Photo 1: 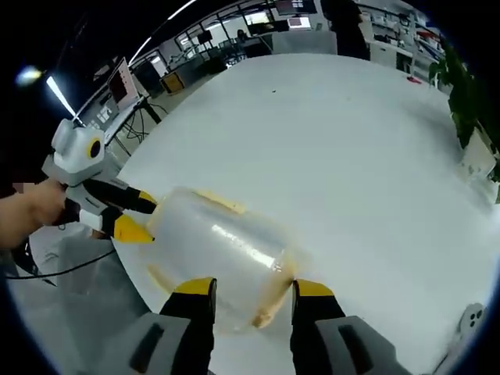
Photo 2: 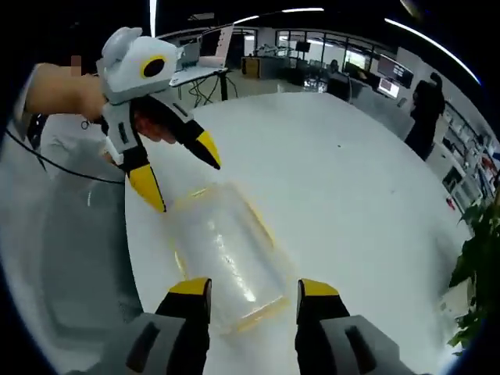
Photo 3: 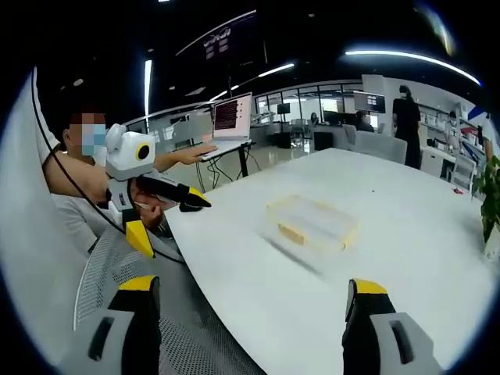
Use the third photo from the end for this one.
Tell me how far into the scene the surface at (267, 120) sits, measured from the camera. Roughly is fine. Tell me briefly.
Maybe 328 mm.

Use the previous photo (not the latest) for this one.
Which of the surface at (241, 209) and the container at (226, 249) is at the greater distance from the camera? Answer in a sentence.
The surface at (241, 209) is further.

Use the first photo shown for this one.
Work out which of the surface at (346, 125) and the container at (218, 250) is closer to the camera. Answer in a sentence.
I'd say the container at (218, 250).

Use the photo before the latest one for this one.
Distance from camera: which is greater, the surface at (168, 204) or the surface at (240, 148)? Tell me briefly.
The surface at (240, 148).

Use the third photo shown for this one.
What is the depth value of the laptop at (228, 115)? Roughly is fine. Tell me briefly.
About 800 mm.

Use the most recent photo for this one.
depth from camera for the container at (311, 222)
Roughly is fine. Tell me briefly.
Looks like 376 mm.

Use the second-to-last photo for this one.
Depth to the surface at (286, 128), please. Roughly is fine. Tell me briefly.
About 477 mm from the camera.

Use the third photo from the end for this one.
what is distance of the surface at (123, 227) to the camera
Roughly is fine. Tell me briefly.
Looks like 140 mm.

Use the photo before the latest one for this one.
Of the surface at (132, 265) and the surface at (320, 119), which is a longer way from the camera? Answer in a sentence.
The more distant is the surface at (320, 119).

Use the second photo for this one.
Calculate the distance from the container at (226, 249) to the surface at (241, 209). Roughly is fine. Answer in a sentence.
The distance is about 77 mm.

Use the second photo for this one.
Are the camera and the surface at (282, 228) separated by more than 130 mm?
Yes.

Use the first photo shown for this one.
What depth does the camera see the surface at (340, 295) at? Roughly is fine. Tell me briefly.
142 mm.

